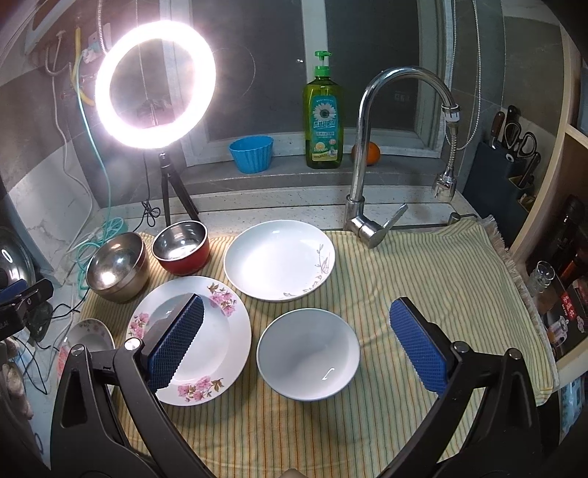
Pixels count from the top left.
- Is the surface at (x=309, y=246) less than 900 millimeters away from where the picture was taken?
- yes
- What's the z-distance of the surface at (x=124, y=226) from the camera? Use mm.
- roughly 525 millimeters
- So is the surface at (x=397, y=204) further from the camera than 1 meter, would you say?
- no
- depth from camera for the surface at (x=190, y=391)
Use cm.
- roughly 20.3 centimeters
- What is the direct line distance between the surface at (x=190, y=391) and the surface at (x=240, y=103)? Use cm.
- roughly 63.6 centimeters
